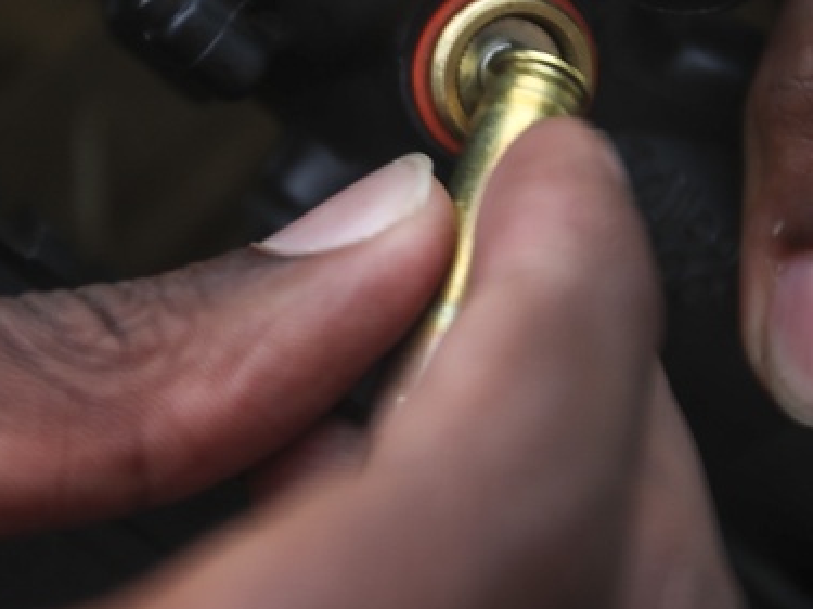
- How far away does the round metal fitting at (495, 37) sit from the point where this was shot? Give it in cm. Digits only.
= 17.7
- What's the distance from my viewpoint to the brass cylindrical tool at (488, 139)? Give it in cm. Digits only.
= 16.1
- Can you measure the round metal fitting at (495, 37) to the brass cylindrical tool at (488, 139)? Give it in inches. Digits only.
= 0.8
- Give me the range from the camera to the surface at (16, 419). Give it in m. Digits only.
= 0.143
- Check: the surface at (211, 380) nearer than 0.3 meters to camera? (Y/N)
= Y
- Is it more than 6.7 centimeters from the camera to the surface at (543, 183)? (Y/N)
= Y
